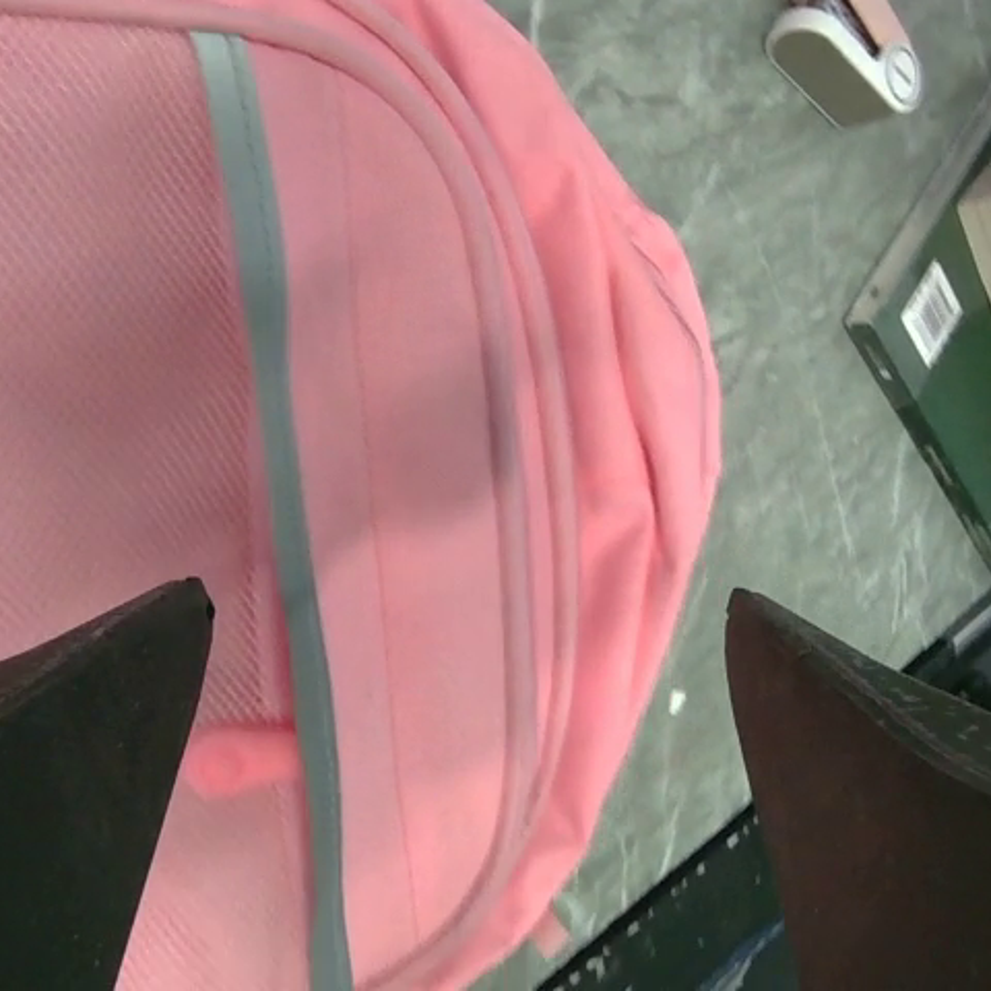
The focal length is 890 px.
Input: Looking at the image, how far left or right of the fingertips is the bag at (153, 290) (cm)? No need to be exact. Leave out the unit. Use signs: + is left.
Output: 6
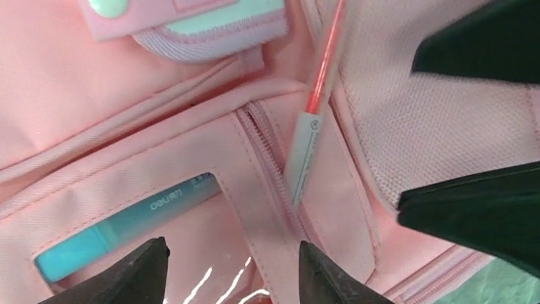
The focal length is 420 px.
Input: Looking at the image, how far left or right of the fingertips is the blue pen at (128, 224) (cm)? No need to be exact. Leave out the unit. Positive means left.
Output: 4
